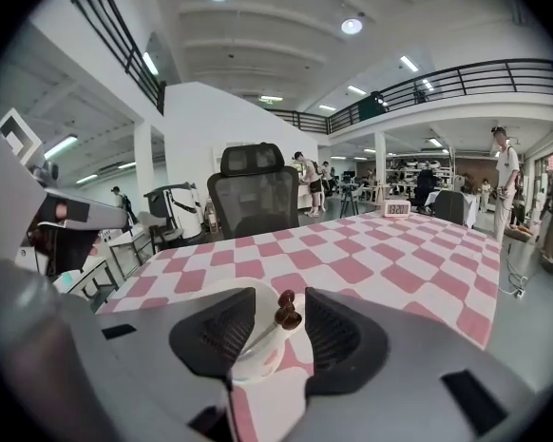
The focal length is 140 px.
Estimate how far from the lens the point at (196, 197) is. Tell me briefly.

I'd say 8.9 ft.

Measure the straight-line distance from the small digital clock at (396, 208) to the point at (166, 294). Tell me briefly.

Approximately 2.9 ft.

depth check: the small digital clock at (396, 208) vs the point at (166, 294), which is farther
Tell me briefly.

The small digital clock at (396, 208) is the more distant one.

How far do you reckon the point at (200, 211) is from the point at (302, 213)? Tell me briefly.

roughly 9.2 ft

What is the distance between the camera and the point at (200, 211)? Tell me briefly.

Looks like 9.2 ft.

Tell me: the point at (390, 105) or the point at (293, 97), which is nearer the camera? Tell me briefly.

The point at (390, 105).

